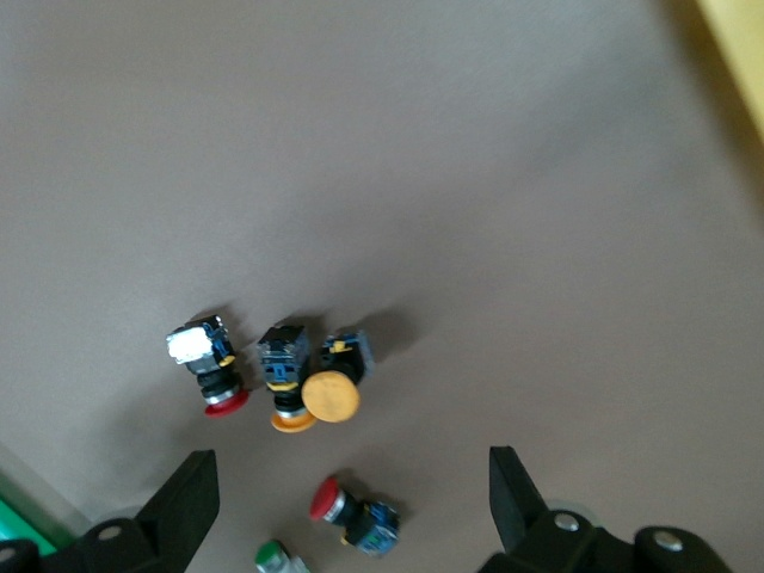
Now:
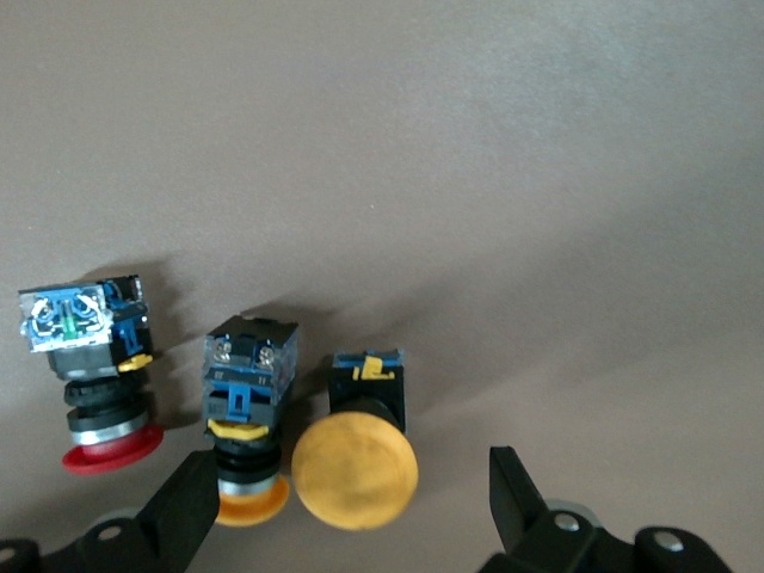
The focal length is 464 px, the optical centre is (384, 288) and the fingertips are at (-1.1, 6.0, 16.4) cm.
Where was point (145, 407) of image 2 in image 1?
[236, 381]
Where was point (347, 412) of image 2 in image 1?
[322, 371]
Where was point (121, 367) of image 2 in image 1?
[220, 364]
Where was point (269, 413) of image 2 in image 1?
[295, 375]
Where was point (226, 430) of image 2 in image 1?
[277, 387]
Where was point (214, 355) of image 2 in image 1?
[262, 351]
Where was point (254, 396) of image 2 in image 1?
[287, 369]
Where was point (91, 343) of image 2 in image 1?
[204, 355]
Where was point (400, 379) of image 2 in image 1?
[357, 348]
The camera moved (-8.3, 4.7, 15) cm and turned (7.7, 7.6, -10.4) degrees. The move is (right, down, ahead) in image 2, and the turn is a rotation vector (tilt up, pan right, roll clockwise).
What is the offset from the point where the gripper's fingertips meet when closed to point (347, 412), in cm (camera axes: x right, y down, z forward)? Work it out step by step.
Match in image 1: (322, 371)
Lens distortion: small
Without the rotation = (322, 371) rotated by (-7.7, -7.6, 10.4) degrees = (234, 421)
Shift in x = 234 - 347 = -113 px
Pixels from centre = 234 - 384 = -150 px
Depth = (focal length · move right - pixels from centre · move ahead) / shift = (464 · (-8.3) - (-150) · 15) / (-113) = (-3851.2 - (-2250)) / (-113) = -1601.2 / (-113) = 14.2 cm
Right of the camera = (x - centre x) · depth / focal length = (347 - 384) · 14.2 / 464 = -1.1 cm
Down from the camera = (y - centre y) · depth / focal length = (412 - 288) · 14.2 / 464 = 3.8 cm
Offset = (right, down, depth) - fingertips = (-1.1, 3.8, 14.2) - (-1.1, 6.0, 16.4) = (0.0, -2.2, -2.2) cm
Between the fingers? no
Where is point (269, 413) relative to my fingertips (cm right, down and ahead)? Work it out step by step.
Match in image 1: (295, 375)
Lens distortion: small
Without the rotation = (295, 375) rotated by (-7.7, -7.6, 10.4) degrees = (204, 421)
Shift in x = 204 - 269 = -65 px
Pixels from centre = 204 - 384 = -180 px
Depth = (focal length · move right - pixels from centre · move ahead) / shift = (464 · (-8.3) - (-180) · 15) / (-65) = (-3851.2 - (-2700)) / (-65) = -1151.2 / (-65) = 17.7 cm
Right of the camera = (x - centre x) · depth / focal length = (269 - 384) · 17.7 / 464 = -4.4 cm
Down from the camera = (y - centre y) · depth / focal length = (413 - 288) · 17.7 / 464 = 4.8 cm
Offset = (right, down, depth) - fingertips = (-4.4, 4.8, 17.7) - (-1.1, 6.0, 16.4) = (-3.3, -1.2, 1.3) cm
Between the fingers? maybe
